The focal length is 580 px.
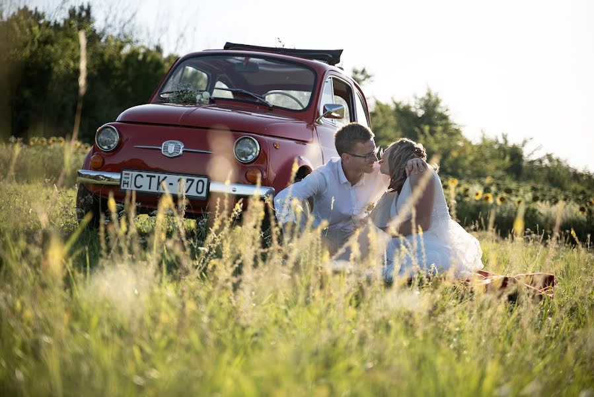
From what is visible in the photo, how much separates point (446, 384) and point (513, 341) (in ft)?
2.76

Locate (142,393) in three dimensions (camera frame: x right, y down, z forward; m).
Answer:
(-0.46, 0.58, 1.71)

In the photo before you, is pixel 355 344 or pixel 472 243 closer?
pixel 355 344

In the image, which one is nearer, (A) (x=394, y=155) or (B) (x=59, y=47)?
(A) (x=394, y=155)

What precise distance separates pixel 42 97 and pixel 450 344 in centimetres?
1517

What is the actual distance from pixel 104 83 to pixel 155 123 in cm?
1431

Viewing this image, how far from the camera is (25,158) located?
10.0 metres

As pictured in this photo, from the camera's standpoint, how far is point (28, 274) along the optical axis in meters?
2.46

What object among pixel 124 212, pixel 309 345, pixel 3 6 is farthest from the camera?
pixel 3 6

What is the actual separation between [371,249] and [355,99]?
3928 mm

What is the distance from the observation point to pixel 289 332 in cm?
224

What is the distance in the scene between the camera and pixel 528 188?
13273 mm

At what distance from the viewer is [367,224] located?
4.52 meters

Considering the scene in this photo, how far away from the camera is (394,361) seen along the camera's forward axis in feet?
6.24

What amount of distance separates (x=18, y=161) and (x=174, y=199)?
6.44 m

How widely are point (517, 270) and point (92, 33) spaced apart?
17333 millimetres

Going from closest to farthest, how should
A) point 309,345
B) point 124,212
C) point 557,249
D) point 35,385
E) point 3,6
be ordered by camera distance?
point 35,385 → point 309,345 → point 124,212 → point 557,249 → point 3,6

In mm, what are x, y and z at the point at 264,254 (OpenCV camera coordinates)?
(-264, 455, 4707)

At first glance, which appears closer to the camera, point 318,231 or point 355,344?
point 355,344

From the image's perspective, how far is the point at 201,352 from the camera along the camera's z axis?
6.16 ft

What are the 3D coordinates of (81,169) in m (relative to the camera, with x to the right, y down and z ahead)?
(-1.76, -0.23, 4.72)

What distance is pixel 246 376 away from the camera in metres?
1.78

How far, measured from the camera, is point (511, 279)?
305 centimetres
